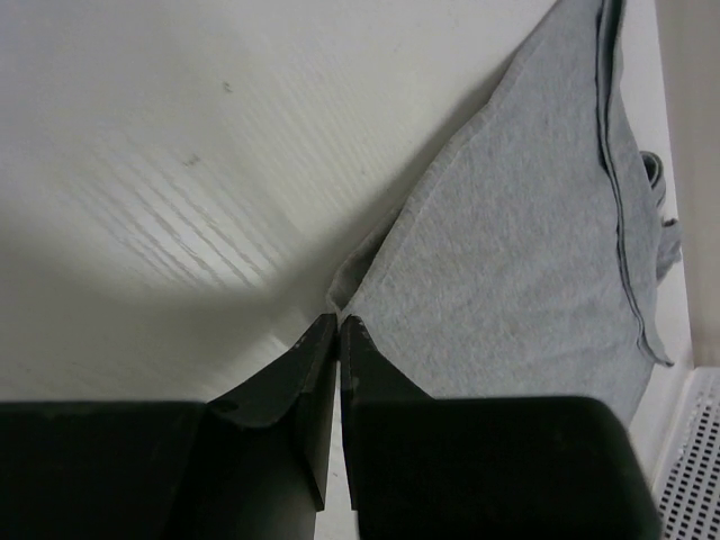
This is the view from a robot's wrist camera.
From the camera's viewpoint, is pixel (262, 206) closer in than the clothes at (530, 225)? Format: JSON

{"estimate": true}

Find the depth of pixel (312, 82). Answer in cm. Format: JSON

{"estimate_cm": 15.2}

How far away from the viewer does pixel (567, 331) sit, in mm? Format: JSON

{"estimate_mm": 323}

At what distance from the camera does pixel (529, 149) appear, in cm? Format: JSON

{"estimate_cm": 24.9}

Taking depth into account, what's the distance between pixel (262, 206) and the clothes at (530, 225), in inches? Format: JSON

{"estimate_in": 7.1}

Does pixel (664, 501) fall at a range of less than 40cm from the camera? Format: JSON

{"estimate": false}

